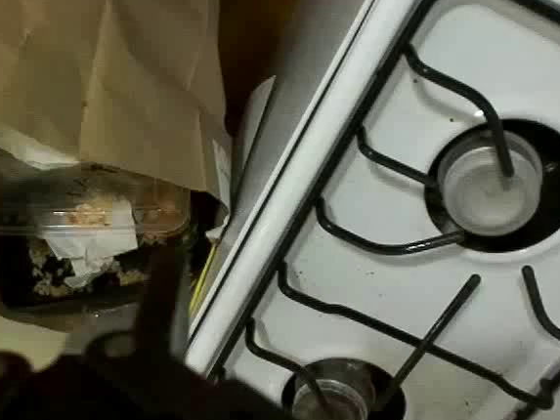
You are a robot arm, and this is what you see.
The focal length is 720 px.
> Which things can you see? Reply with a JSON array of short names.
["white gas stove", "burners", "black burner grates", "brown paper bag", "clear plastic container", "white paper scraps"]
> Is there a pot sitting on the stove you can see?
No, there is no pot on the stove.
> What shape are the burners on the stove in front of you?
The burners are round.
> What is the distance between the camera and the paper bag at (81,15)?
Approximately 58.9 cm
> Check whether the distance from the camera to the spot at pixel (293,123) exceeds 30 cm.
Yes
